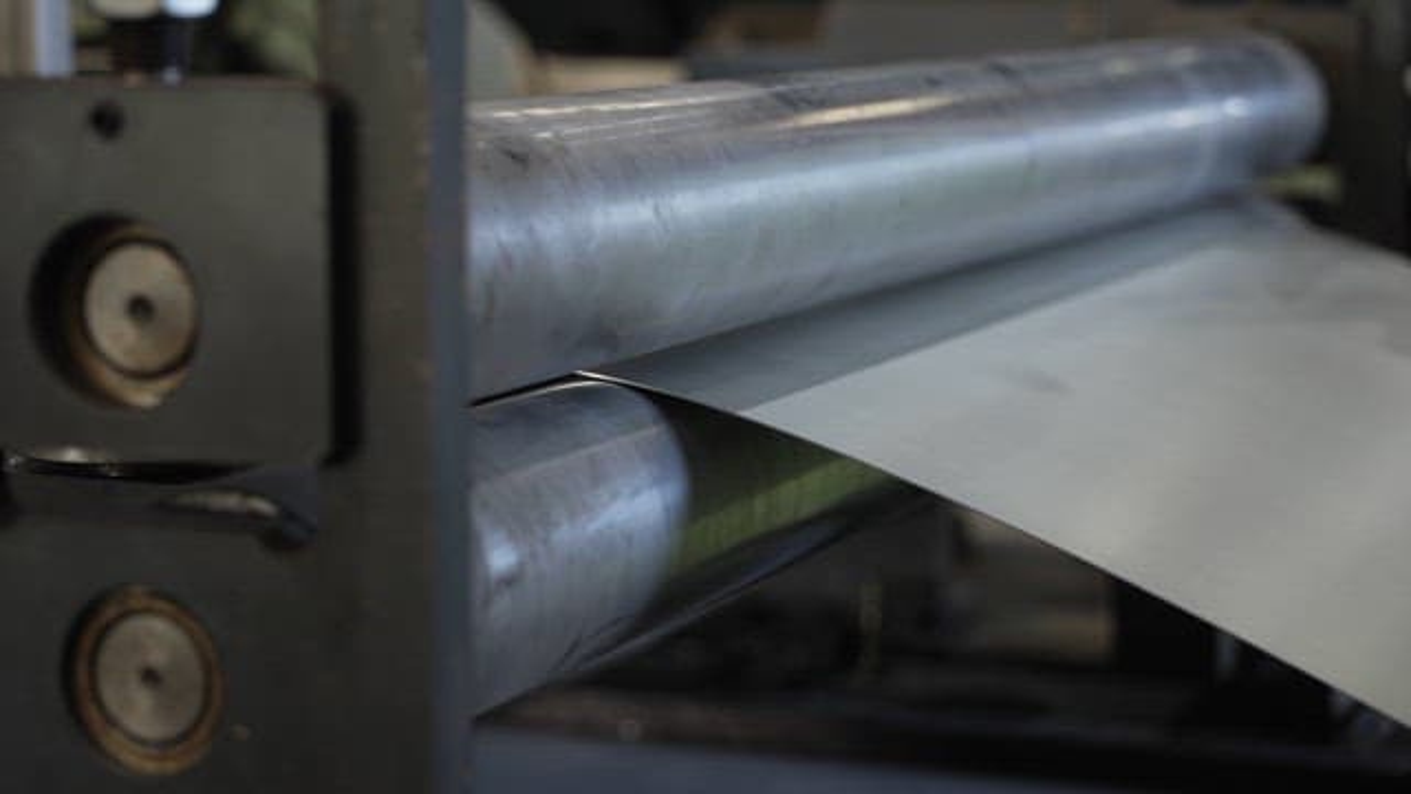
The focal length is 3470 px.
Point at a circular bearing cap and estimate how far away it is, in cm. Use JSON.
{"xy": [146, 682], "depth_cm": 135.2}
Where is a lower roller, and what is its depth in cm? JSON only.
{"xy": [633, 523], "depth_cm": 164.4}
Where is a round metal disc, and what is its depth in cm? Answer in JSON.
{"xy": [139, 309], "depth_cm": 132.3}
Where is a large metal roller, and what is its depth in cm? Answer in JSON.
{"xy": [838, 188], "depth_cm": 194.7}
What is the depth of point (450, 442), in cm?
132.9
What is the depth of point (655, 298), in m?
1.696
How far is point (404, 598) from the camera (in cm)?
131.8
